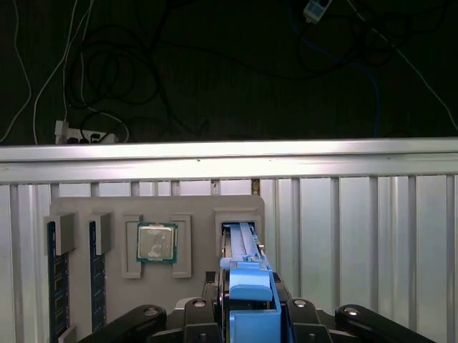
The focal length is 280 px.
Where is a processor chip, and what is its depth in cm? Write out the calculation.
Pixel: (156, 244)
Edge pixels: (137, 242), (176, 243)
Span in pixels = √((176 − 137)² + (243 − 242)²) = 39 px
Real span ≈ 3.6 cm
Depth = focal length × real span / span in pixels = 280 × 3.6 / 39 = 25.8 cm
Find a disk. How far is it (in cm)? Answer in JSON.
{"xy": [247, 286], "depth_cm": 12.0}
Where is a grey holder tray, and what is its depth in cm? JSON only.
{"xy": [194, 207], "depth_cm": 27.1}
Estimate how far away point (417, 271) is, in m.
0.288
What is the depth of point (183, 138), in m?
1.108
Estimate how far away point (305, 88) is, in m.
1.116
